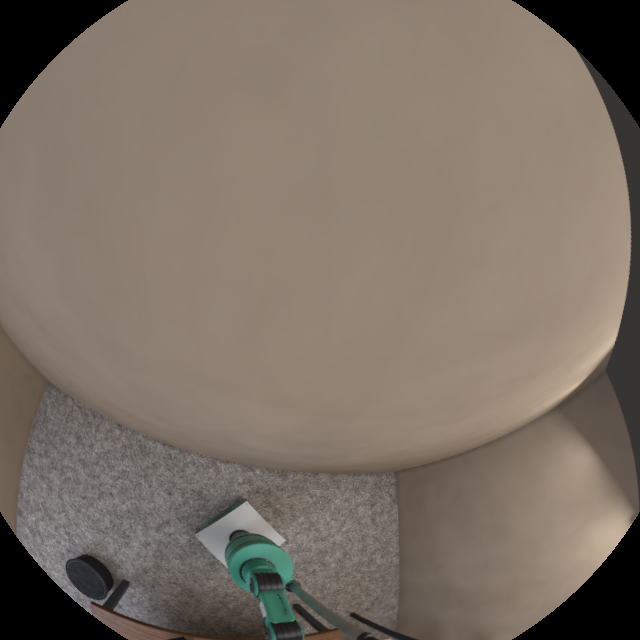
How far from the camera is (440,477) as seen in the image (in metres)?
1.737

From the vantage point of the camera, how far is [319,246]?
0.201 meters

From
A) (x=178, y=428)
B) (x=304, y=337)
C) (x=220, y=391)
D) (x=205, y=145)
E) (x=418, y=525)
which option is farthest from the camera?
(x=418, y=525)

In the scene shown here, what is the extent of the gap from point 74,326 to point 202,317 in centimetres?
42.3

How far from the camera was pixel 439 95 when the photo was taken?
3.57 inches

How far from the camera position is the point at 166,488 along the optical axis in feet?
4.032

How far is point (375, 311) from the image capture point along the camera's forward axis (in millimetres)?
261

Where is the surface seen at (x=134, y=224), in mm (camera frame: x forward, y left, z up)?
(168, 199, 103)

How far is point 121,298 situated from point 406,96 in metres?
0.413

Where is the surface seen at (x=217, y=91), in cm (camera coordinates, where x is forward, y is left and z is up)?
(9.2, 7.7, 17.1)

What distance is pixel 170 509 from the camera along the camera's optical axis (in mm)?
1118

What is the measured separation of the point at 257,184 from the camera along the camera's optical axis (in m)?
0.156

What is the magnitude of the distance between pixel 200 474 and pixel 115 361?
1762 mm

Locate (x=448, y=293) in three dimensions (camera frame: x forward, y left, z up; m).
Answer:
(0.237, -0.153, 0.032)

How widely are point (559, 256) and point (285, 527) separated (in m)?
2.497

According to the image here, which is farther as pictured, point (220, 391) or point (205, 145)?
point (220, 391)

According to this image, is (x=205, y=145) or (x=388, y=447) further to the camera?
(x=388, y=447)

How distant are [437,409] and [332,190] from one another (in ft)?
1.973

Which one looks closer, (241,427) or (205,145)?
(205,145)

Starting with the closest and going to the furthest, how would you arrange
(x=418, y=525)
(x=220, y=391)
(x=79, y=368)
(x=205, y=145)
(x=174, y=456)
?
1. (x=205, y=145)
2. (x=220, y=391)
3. (x=79, y=368)
4. (x=174, y=456)
5. (x=418, y=525)

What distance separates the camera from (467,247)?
0.190 meters

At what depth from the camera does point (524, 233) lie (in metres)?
0.165

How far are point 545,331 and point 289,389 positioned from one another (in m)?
0.540
